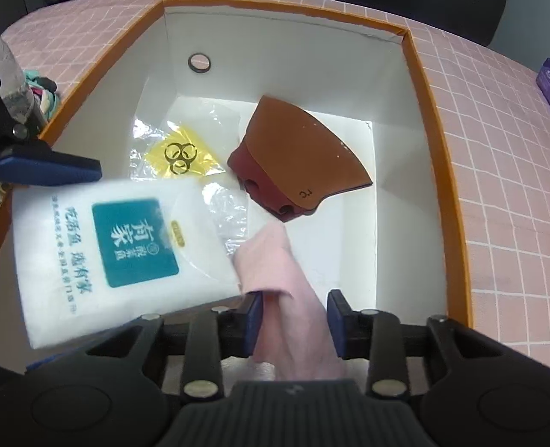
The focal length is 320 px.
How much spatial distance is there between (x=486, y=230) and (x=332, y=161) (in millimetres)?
159

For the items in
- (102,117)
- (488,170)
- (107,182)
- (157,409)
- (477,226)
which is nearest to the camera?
(157,409)

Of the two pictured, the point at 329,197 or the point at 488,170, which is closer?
the point at 329,197

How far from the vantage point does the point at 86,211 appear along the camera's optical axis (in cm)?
11.8

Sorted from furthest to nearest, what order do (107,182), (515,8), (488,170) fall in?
(515,8), (488,170), (107,182)

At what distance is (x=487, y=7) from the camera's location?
426 millimetres

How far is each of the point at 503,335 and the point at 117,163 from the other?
33.5 centimetres

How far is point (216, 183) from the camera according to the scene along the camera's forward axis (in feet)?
0.82

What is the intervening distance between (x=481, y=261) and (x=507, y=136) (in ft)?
0.69

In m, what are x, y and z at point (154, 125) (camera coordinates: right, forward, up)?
(-0.100, 0.244, 0.080)

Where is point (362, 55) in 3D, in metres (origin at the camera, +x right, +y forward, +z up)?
(0.072, 0.236, 0.141)

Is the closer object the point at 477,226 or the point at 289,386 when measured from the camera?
the point at 289,386

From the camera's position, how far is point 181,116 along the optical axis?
290 mm

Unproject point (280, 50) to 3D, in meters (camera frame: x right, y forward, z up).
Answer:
(0.003, 0.247, 0.149)

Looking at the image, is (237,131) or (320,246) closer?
(320,246)

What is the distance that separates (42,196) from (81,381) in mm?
88

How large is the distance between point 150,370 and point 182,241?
0.246ft

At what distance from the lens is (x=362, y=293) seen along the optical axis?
0.22 m

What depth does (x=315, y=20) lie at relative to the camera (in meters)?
0.22

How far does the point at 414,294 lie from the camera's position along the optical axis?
0.15 metres

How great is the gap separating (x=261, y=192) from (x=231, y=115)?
100mm

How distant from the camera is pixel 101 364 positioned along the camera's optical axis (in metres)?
0.07

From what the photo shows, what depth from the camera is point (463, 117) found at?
32.9 centimetres
